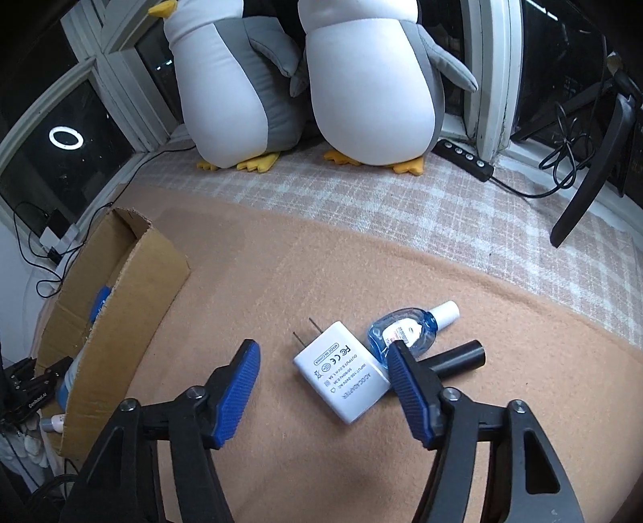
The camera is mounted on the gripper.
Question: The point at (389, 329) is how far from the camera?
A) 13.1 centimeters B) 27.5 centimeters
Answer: A

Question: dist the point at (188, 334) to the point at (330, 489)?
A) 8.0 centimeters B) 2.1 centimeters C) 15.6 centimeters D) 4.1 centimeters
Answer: C

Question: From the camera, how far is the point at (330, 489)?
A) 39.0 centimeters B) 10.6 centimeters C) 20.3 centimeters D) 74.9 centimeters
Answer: B

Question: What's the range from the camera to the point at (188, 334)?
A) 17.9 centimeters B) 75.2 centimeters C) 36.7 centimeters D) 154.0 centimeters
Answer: A

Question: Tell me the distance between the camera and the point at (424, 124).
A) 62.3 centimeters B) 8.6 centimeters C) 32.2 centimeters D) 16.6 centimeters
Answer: D

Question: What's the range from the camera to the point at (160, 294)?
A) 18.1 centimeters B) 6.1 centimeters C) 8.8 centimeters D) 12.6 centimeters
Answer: A

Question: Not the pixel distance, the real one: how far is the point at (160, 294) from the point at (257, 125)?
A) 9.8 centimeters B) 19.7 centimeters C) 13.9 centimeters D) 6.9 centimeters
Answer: B

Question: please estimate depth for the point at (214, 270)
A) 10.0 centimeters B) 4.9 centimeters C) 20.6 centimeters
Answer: C

